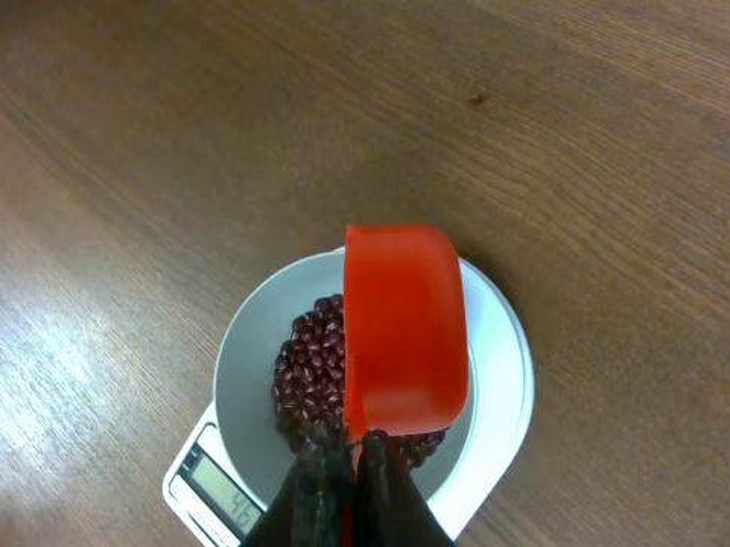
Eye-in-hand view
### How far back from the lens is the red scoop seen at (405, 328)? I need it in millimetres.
I'd say 112mm.

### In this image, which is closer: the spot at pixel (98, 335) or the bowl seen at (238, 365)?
I'd say the bowl seen at (238, 365).

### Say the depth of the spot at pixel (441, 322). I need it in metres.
Close to 0.114m.

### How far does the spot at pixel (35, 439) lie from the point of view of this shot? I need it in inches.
Depth: 14.2in.

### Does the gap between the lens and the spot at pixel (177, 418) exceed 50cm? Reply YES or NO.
NO.

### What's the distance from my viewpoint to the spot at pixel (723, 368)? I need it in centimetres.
Roughly 24.8cm.

